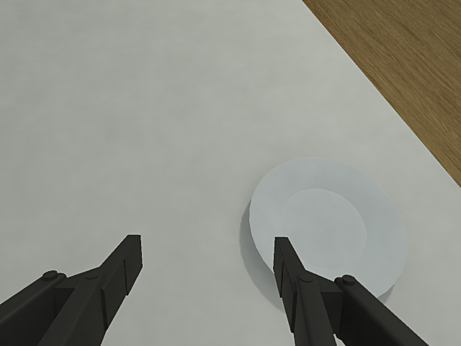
Sideways adjustment for the plate at <330, 221>? -> 12.6 cm to the right
Sideways adjustment for the surface at <204, 121>? -> 2.6 cm to the left
Sideways adjustment for the surface at <5, 225>? -> 22.9 cm to the left
